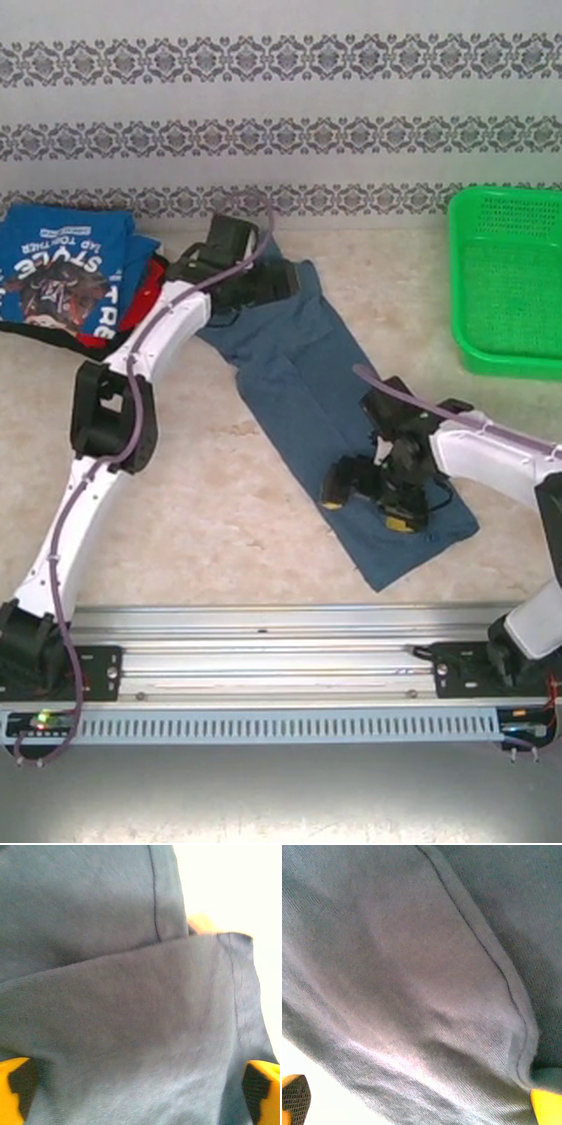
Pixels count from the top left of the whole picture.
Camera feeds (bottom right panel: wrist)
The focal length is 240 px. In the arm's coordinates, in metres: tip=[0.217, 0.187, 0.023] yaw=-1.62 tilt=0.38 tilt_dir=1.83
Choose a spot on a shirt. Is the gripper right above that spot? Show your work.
Shirt: pixel (407, 967)
Spot straight below the gripper: (429, 1066)
Error right in the image ≈ -0.011 m
Error up in the image ≈ 0.043 m
Image right, in the arm's axes = (cos(yaw), sin(yaw)) = (cos(-1.62), sin(-1.62)) = (-0.049, -0.999)
Image up, in the arm's axes = (-sin(yaw), cos(yaw)) = (0.999, -0.049)
Move = error right × image right + error up × image up = -0.011 × (-0.049, -0.999) + 0.043 × (0.999, -0.049) = (0.043, 0.009) m
Goal = tip + move = (0.217, 0.187) + (0.043, 0.009) = (0.260, 0.196) m
Length of the move = √(0.043² + 0.009²) = 0.044 m
Lined up (within 0.02 m)? 0.044 ≥ 0.02, so no
